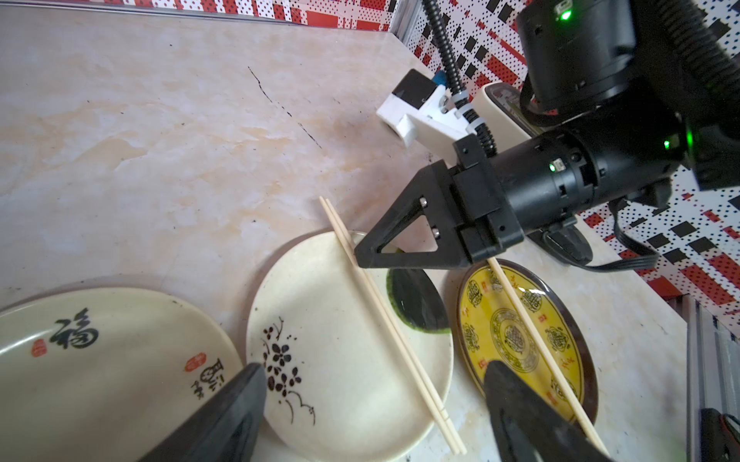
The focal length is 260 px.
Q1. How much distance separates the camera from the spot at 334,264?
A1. 218 millimeters.

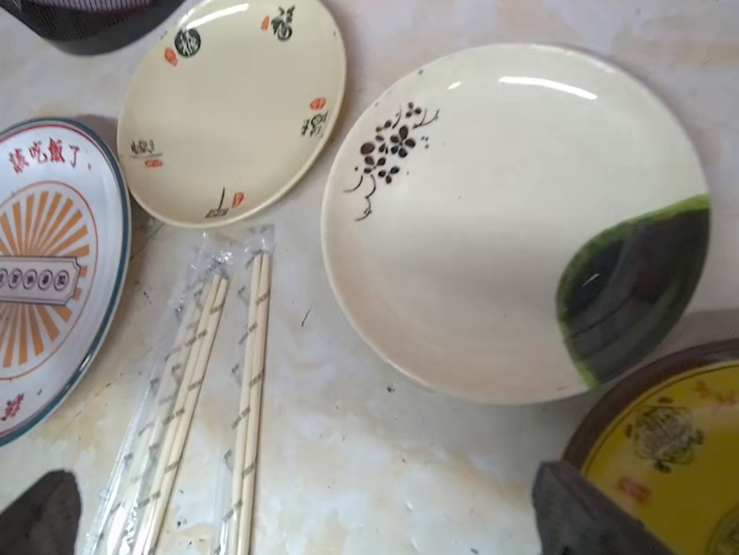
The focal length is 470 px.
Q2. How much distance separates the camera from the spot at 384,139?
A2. 245 millimeters.

